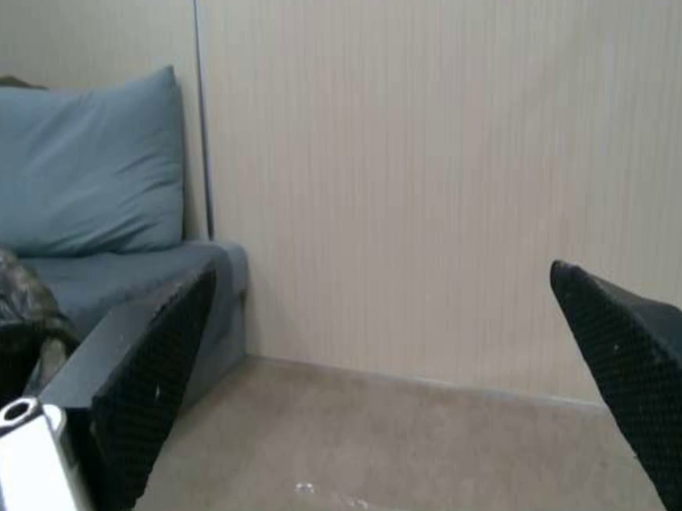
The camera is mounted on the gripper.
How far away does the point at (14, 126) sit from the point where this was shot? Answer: 1.105 m
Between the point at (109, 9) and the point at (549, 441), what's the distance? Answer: 1.551 m
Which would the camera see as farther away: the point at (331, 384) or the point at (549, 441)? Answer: The point at (331, 384)
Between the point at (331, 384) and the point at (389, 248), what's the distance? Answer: 0.334 m
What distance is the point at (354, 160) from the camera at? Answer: 1.038 m
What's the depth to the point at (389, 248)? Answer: 1.043 m
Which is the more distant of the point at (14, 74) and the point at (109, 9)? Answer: The point at (14, 74)
